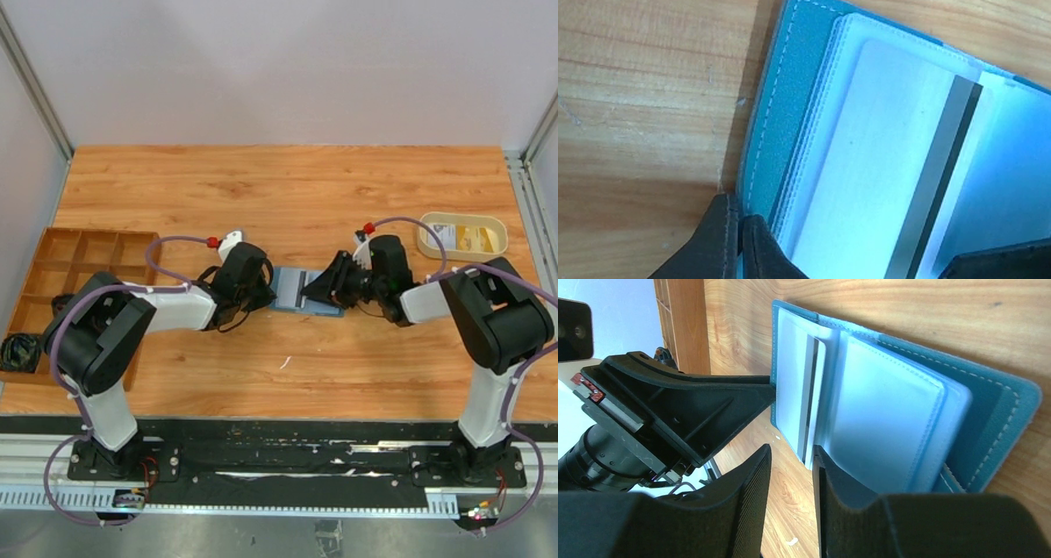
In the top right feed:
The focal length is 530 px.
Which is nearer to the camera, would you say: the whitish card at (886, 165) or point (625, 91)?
point (625, 91)
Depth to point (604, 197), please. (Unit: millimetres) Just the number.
130
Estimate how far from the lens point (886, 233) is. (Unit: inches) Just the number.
6.8
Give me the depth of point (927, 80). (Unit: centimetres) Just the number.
16.8
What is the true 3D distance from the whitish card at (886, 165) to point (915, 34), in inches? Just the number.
1.6
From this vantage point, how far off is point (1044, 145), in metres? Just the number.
0.203
